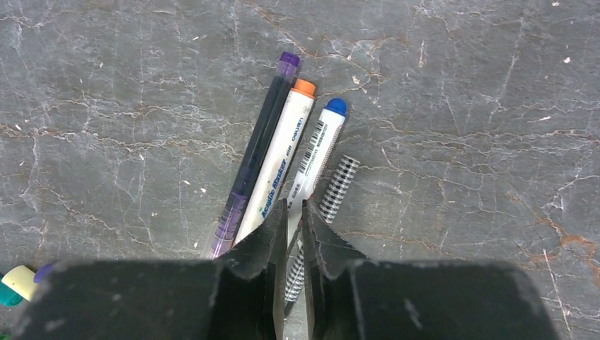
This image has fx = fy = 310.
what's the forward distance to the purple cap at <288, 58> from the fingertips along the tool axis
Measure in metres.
0.055 m

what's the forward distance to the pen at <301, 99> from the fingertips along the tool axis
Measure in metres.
0.040 m

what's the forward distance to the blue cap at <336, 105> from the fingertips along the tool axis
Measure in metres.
0.041 m

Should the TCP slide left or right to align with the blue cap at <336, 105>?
right

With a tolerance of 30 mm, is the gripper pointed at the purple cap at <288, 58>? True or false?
false

